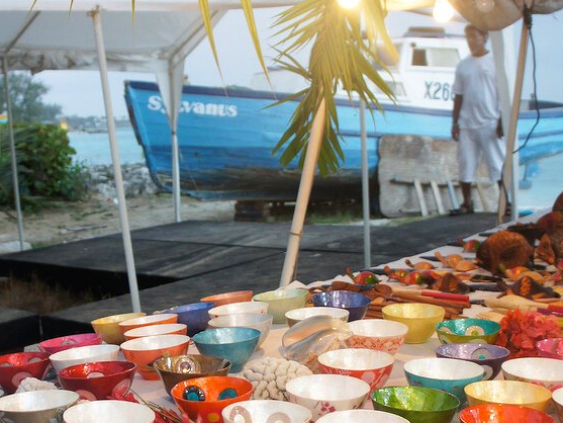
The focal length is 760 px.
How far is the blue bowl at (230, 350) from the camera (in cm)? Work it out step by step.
Opposite edges: (194, 342), (258, 342)
Actual size ≈ 12.6 cm
Size in the image = 258 - 194 = 64 px
Distance = focal length * actual size / size in the image = 760 * 12.6 / 64 = 149.6 cm
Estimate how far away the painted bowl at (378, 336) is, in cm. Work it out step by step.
Opposite edges: (347, 326), (405, 338)
Actual size ≈ 12.1 cm
Size in the image = sqrt((405 - 347)^2 + (338 - 326)^2) = 59 px
Distance = focal length * actual size / size in the image = 760 * 12.1 / 59 = 155.9 cm
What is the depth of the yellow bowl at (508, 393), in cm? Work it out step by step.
Opposite edges: (464, 391), (551, 397)
Actual size ≈ 13.7 cm
Size in the image = sqrt((551 - 464)^2 + (397 - 391)^2) = 87 px
Distance = focal length * actual size / size in the image = 760 * 13.7 / 87 = 119.7 cm
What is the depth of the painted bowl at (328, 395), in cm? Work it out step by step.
Opposite edges: (293, 402), (363, 380)
Actual size ≈ 12.0 cm
Size in the image = sqrt((363 - 293)^2 + (402 - 380)^2) = 73 px
Distance = focal length * actual size / size in the image = 760 * 12.0 / 73 = 124.9 cm
